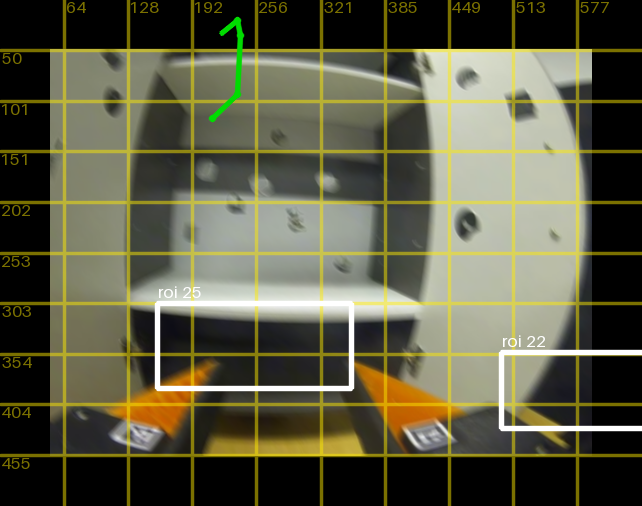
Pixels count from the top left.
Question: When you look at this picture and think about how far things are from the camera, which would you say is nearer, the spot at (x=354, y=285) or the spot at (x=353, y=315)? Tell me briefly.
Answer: The spot at (x=353, y=315), I think.

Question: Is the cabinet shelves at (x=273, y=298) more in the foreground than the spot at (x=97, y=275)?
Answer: no

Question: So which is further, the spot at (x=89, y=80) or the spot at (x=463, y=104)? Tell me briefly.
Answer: The spot at (x=463, y=104) is further away.

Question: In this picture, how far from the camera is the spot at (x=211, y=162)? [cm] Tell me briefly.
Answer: It's about 57.8 cm away.

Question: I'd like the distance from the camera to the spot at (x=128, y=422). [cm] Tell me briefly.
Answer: I'd estimate 5.9 cm.

